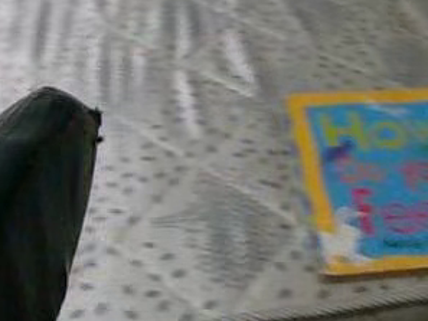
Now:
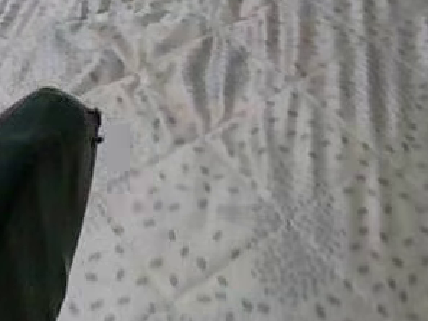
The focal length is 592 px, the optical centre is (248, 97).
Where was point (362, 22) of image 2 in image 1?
out of view
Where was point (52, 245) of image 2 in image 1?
on the gripper
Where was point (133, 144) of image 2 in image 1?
out of view
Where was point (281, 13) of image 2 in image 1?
out of view
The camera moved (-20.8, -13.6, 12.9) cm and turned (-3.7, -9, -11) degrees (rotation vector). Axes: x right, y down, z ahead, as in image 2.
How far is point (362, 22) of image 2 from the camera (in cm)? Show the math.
Match in image 1: out of view, so can't triangulate
Estimated depth ~ 57.1 cm
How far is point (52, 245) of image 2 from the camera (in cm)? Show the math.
Match in image 1: it moves with the camera, so can't triangulate
Estimated depth ~ 8.1 cm
